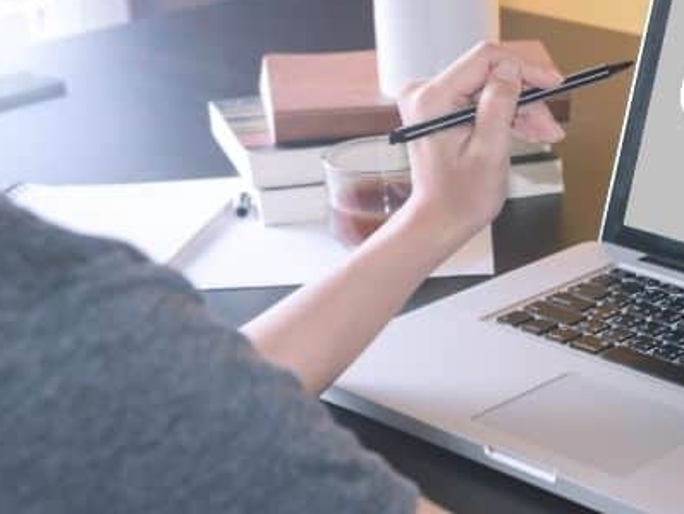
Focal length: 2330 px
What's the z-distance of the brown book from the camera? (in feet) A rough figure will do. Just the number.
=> 5
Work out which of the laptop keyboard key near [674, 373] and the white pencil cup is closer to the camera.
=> laptop keyboard key
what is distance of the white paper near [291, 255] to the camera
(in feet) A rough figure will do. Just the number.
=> 5
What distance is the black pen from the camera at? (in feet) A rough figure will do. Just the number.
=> 4
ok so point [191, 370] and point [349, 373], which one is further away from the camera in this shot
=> point [349, 373]
